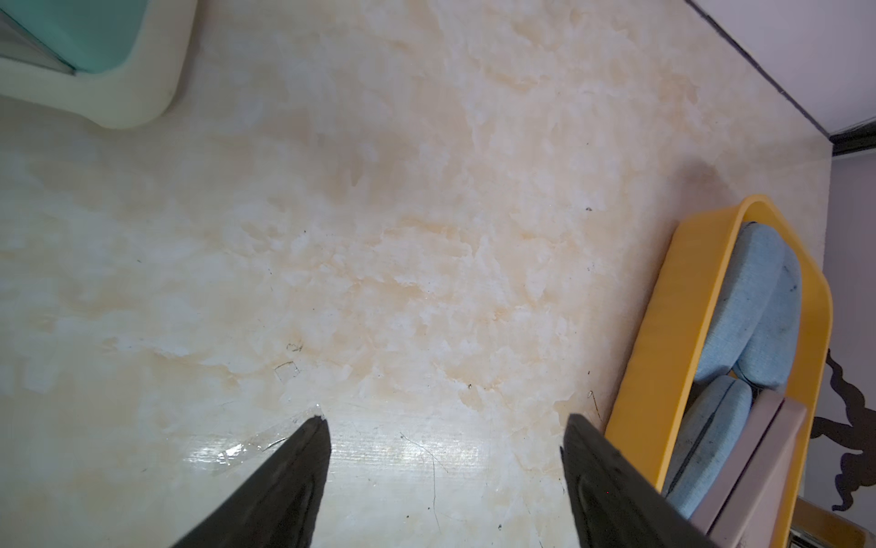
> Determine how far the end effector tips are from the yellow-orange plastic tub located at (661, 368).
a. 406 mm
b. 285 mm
b
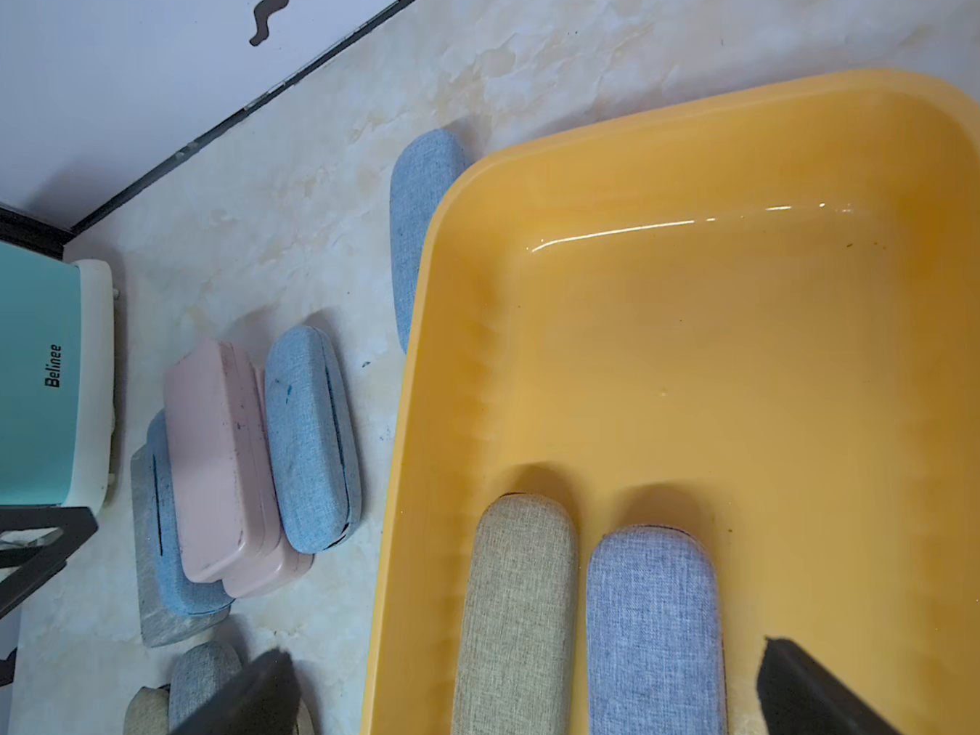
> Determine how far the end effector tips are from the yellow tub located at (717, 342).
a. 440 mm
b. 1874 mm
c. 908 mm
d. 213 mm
d
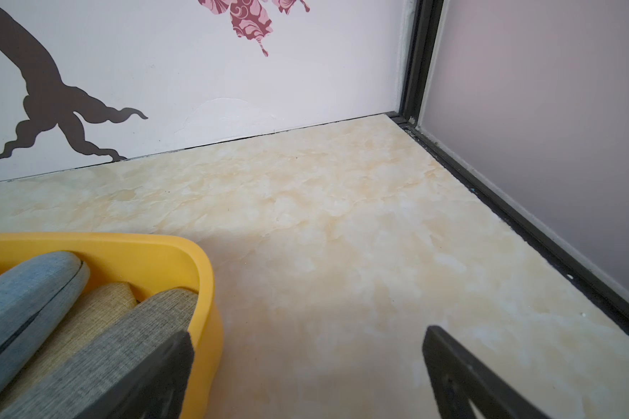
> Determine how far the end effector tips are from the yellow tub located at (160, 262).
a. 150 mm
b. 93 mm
a
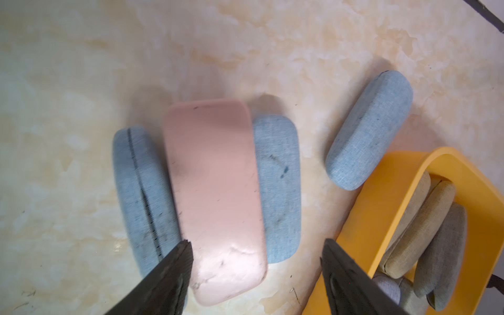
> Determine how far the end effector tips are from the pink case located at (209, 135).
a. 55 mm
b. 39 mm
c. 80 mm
c
